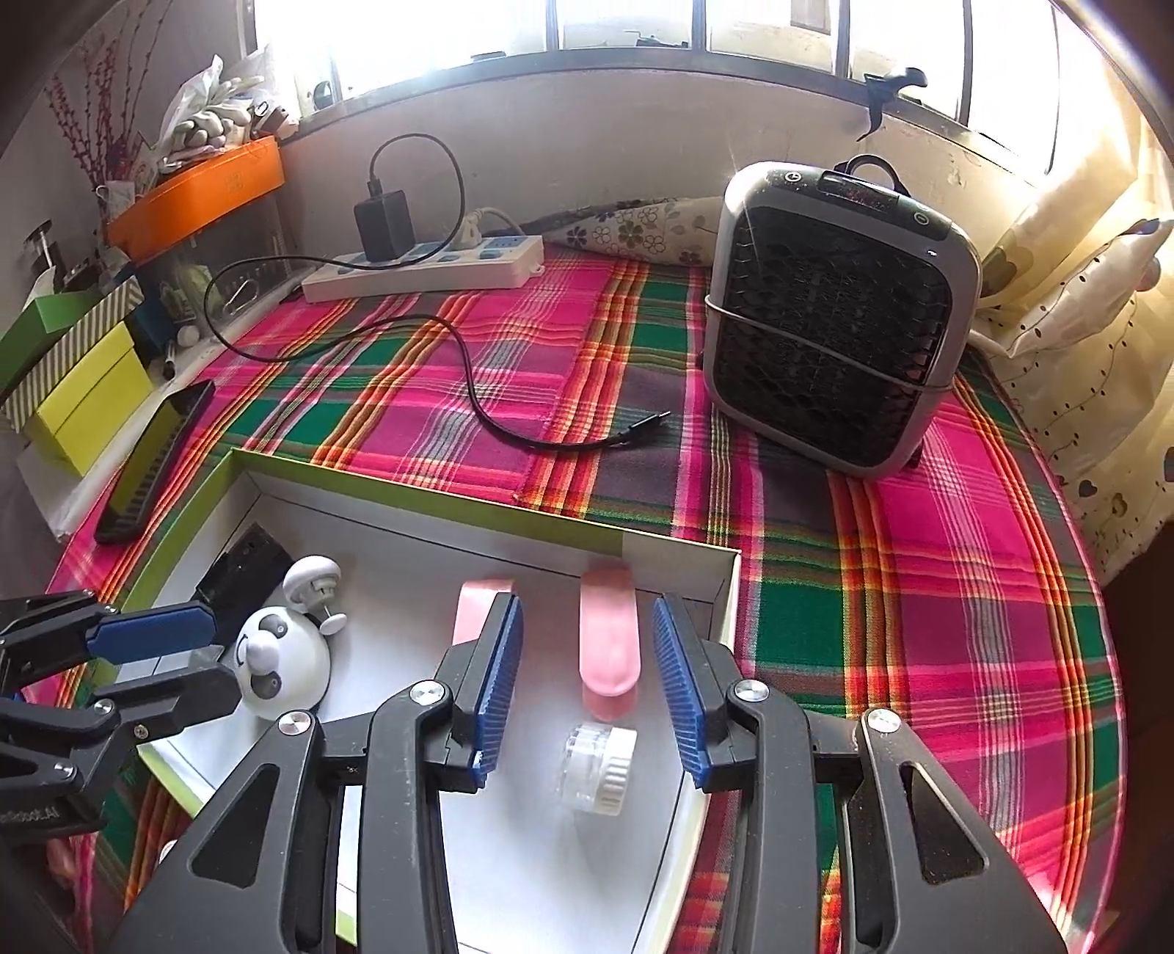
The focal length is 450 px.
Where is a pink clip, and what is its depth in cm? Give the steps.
Location: (609, 627)
Endpoints: (580, 643), (639, 643)
Apparent size = 639 - 580 = 59 px
Physical size: about 1.7 cm
Depth = focal length * physical size / apparent size = 450 * 1.7 / 59 = 13.0 cm
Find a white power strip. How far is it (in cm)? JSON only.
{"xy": [511, 260], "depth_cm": 33.3}
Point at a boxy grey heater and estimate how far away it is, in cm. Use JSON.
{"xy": [841, 299], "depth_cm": 14.4}
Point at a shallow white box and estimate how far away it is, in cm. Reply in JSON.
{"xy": [540, 875], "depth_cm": 10.0}
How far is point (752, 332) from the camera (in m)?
0.178
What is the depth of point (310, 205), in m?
0.425
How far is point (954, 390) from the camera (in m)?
0.254
